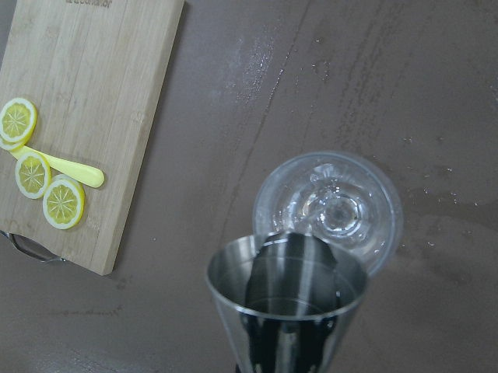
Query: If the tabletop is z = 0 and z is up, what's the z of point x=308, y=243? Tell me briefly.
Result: Relative to the tabletop, the height of point x=308, y=243 is 0.166 m.
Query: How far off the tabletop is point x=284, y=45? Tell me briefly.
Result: Point x=284, y=45 is 0.000 m above the tabletop.
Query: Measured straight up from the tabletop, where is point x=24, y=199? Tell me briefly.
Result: Point x=24, y=199 is 0.018 m above the tabletop.
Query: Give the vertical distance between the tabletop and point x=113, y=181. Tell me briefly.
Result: Relative to the tabletop, the height of point x=113, y=181 is 0.017 m.
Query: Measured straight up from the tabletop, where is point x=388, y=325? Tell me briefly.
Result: Measured up from the tabletop, point x=388, y=325 is at 0.000 m.
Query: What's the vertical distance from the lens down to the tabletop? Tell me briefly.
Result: The camera is 0.358 m above the tabletop.
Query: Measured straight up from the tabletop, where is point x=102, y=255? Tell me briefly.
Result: Measured up from the tabletop, point x=102, y=255 is at 0.018 m.
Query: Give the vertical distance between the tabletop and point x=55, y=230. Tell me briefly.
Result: Relative to the tabletop, the height of point x=55, y=230 is 0.018 m.
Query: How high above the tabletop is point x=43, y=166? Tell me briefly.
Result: Measured up from the tabletop, point x=43, y=166 is at 0.030 m.
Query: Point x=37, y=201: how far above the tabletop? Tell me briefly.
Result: Relative to the tabletop, the height of point x=37, y=201 is 0.018 m.
